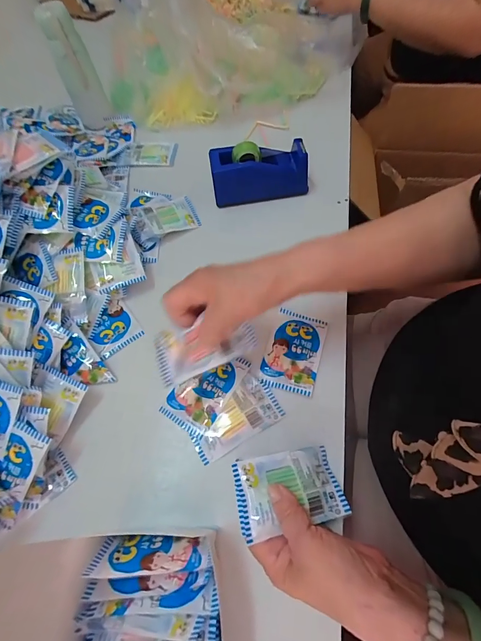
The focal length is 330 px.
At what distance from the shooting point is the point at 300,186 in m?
0.523

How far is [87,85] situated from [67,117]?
97 mm

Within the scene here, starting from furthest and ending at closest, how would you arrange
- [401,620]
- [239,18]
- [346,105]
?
1. [239,18]
2. [346,105]
3. [401,620]

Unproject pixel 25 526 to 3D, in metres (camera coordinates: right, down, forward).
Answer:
(-0.213, 0.204, 0.328)

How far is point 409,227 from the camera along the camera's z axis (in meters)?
0.320

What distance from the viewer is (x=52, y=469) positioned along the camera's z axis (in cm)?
35.9

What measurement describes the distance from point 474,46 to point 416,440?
74.0 cm

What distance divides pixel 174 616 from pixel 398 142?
2.815ft

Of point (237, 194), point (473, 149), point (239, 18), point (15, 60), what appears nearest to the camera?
point (237, 194)

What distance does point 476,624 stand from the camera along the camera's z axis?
240 millimetres

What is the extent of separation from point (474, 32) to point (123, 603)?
0.944 metres

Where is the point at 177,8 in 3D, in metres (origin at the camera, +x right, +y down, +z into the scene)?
(-0.117, -0.579, 0.605)

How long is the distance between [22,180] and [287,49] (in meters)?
0.516

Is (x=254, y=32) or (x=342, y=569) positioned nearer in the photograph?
(x=342, y=569)

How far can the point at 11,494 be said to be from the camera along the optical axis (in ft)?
1.066

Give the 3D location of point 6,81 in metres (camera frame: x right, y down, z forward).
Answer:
(-0.842, -0.861, 1.173)

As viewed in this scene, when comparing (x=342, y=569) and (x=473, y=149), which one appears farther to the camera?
(x=473, y=149)

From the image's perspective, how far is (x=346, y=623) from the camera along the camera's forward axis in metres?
0.235

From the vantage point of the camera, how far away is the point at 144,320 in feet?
1.458

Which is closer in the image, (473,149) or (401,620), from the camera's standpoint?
(401,620)

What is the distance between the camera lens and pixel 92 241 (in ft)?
1.439

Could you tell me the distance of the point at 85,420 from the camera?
15.15 inches

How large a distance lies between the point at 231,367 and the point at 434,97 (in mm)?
662
